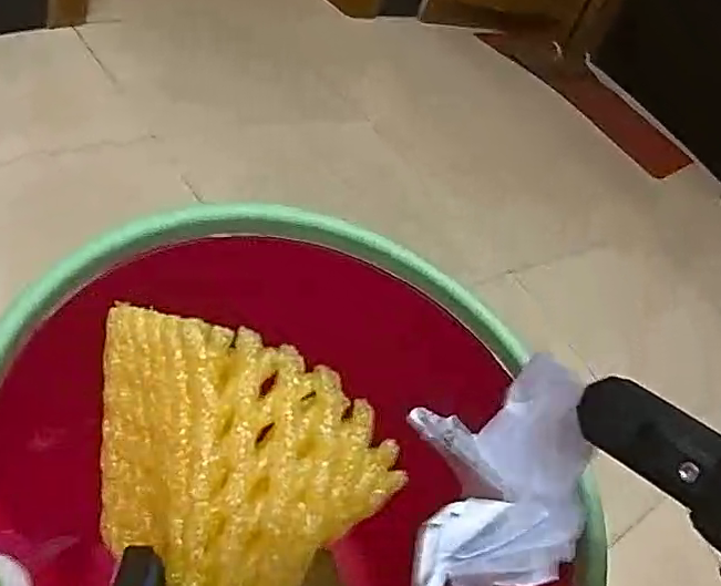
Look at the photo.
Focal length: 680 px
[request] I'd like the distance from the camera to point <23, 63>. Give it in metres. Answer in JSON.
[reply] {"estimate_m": 1.25}
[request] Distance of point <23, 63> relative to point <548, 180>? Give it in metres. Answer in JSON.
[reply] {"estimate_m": 1.23}
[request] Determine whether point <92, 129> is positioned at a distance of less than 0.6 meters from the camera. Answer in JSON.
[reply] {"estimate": false}
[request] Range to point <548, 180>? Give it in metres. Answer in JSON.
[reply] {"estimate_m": 1.63}
